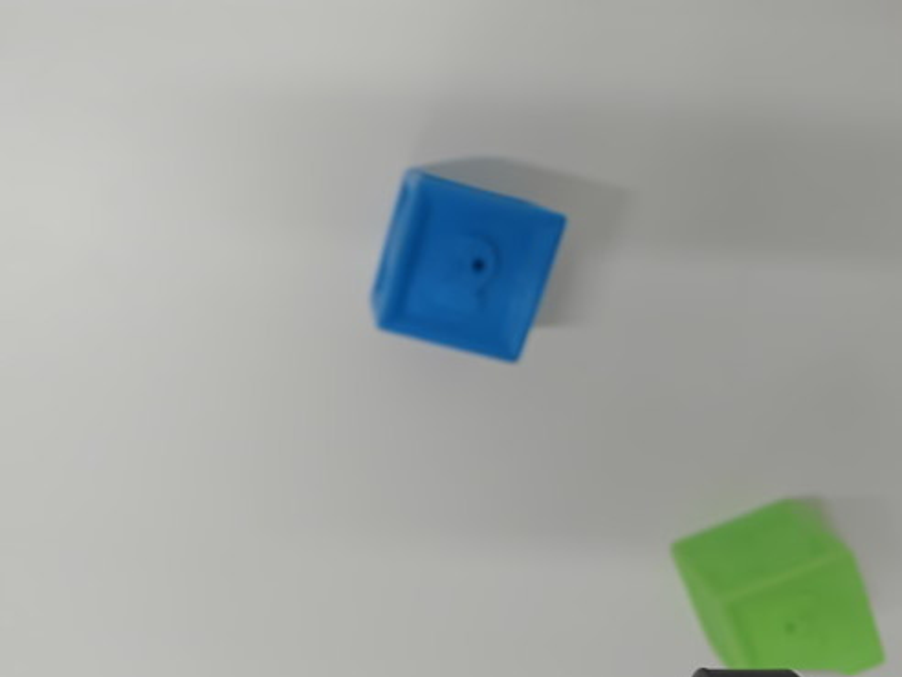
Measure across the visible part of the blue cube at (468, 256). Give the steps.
Real size: about 5.5 cm
Edge pixels: (443, 344), (487, 191)
Apparent size = sqrt((487 - 443)^2 + (344 - 191)^2) = 159 px
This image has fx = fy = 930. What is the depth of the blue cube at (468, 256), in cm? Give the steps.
Distance = focal length * real size / apparent size = 930 * 5.5 / 159 = 32.2 cm
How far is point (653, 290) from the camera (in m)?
0.378
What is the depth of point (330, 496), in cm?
40.6
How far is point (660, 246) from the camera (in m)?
0.372
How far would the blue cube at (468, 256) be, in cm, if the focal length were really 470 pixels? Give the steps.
Distance = focal length * real size / apparent size = 470 * 5.5 / 159 = 16.3 cm
